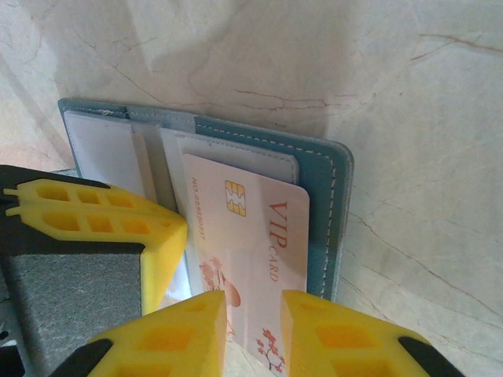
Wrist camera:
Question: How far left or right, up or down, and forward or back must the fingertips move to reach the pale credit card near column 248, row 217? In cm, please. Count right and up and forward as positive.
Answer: (0, 2, 2)

